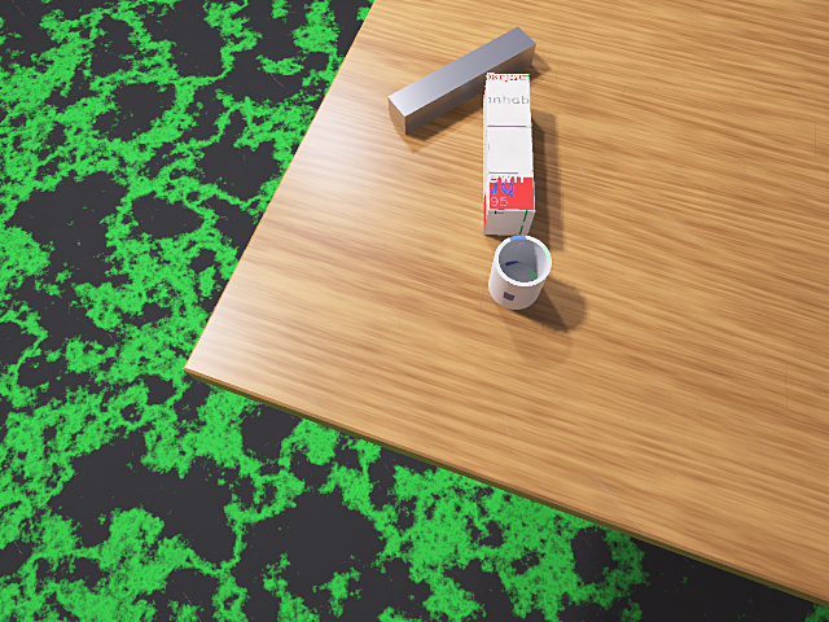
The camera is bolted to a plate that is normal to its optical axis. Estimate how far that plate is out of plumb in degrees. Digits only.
68

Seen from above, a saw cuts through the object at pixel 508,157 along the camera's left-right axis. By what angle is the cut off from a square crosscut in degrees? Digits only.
5

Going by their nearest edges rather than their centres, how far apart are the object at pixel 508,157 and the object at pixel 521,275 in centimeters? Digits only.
2.3

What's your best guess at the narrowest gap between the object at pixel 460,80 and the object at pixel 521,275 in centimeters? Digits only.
14.0

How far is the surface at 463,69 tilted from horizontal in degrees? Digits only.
0

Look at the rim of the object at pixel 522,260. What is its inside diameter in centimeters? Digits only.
3.2

